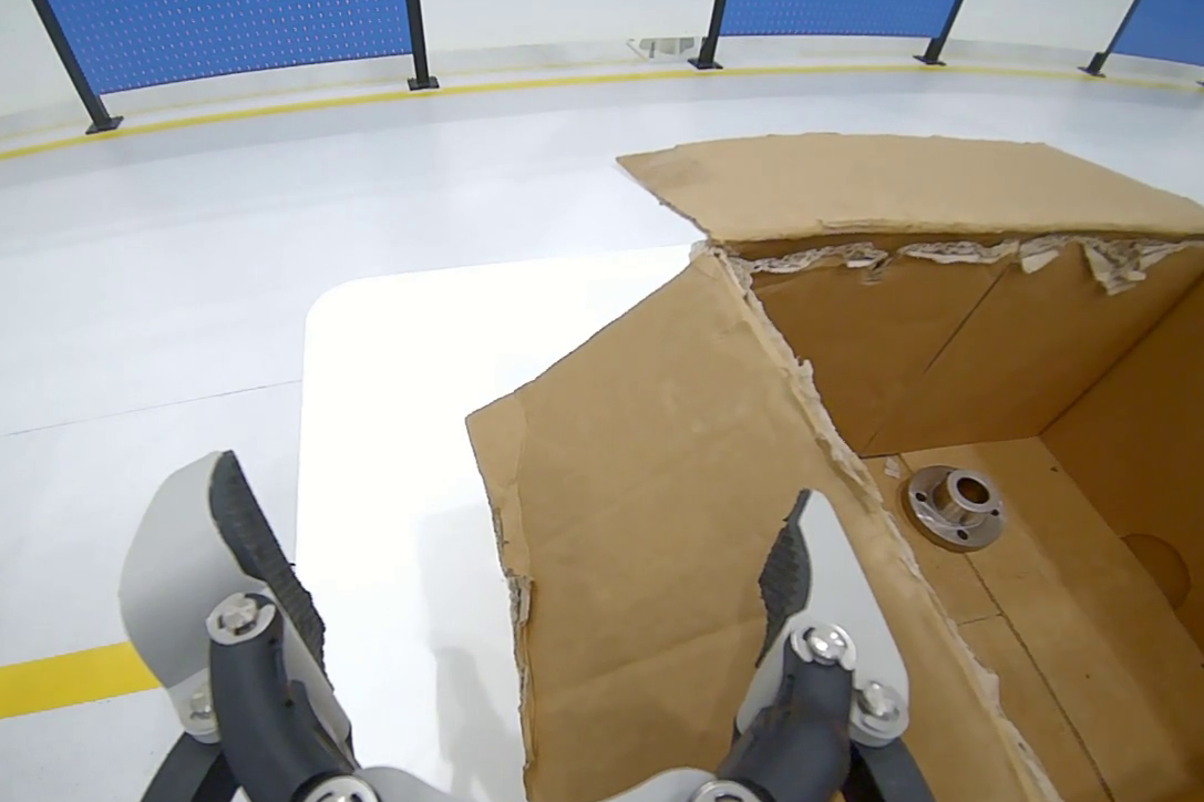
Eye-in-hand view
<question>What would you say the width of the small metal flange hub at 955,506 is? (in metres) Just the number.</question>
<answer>0.056</answer>
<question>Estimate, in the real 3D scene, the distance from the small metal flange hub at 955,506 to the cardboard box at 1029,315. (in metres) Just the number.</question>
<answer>0.110</answer>
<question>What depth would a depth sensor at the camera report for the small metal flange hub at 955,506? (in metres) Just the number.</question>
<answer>0.299</answer>
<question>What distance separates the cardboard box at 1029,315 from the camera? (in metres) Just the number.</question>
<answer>0.254</answer>
